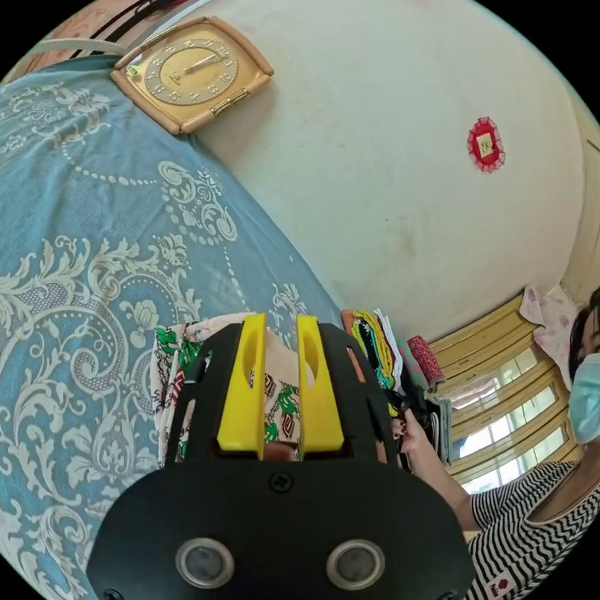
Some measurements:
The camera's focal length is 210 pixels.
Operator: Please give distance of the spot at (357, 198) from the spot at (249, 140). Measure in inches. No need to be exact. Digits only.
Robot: 22
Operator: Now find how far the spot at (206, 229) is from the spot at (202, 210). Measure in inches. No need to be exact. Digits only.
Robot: 3
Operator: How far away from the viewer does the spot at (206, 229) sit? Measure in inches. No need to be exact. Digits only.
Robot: 18
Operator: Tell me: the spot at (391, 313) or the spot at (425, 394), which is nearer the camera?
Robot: spot at (425, 394)
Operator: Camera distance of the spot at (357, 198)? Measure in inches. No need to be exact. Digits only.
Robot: 37
